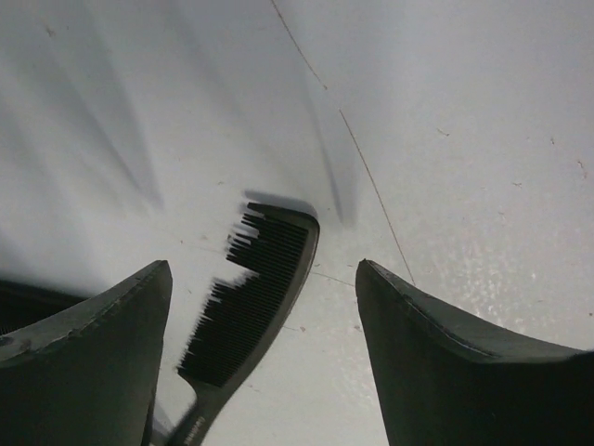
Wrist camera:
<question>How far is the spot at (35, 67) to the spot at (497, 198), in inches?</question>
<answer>around 6.8 in</answer>
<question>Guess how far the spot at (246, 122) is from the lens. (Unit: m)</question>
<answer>around 0.140 m</answer>
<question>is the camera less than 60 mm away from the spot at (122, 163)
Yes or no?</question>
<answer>no</answer>
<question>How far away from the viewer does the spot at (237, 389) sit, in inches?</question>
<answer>around 8.3 in</answer>
